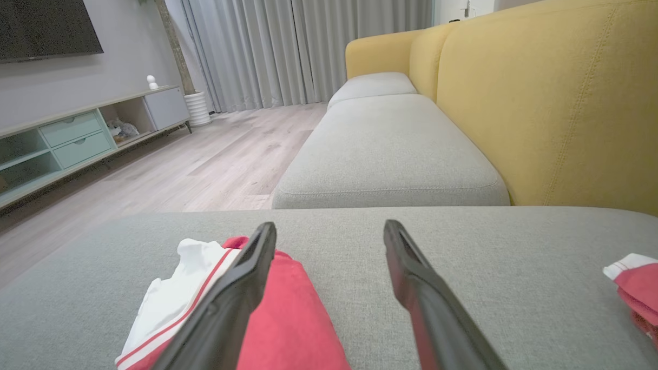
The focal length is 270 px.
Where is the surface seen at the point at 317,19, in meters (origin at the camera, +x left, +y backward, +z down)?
(0.131, -3.336, -1.962)

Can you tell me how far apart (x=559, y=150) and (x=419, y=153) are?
282 mm

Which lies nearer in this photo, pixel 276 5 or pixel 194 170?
pixel 194 170

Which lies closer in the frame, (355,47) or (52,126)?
(52,126)

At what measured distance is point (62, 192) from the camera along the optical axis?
1.885 metres

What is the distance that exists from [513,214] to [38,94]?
9.581 feet

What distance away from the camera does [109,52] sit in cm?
246.7

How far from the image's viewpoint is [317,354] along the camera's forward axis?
0.640 ft

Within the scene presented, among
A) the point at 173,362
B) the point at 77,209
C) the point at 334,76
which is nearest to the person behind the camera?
the point at 173,362

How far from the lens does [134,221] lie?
551 millimetres

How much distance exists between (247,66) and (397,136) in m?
3.432

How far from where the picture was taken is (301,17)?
334.4 centimetres

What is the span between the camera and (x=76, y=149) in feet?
5.972

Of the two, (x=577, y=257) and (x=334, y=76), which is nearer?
(x=577, y=257)

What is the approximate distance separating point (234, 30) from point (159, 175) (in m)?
2.480

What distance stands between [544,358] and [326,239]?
26.8cm

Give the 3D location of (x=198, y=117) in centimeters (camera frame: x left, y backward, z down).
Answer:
(155.7, -324.2, -80.5)

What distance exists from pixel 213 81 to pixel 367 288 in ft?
13.718

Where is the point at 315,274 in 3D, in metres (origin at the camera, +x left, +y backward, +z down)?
(0.016, -0.324, 0.112)

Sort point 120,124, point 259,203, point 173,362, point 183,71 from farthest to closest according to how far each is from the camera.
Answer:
point 183,71
point 120,124
point 259,203
point 173,362

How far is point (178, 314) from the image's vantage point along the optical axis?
10.06 inches

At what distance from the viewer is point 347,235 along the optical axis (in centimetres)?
39.5

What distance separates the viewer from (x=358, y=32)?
3.329m
